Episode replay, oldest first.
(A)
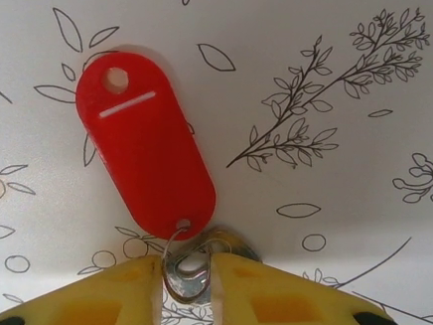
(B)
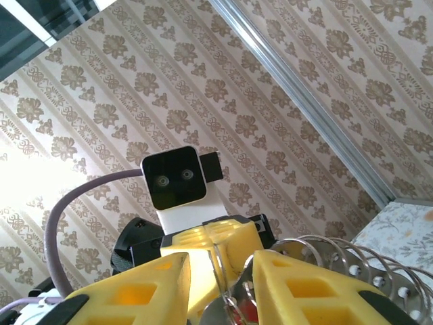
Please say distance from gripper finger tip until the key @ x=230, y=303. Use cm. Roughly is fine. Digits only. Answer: 2
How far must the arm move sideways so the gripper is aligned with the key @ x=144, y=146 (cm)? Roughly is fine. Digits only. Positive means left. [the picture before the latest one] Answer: 1
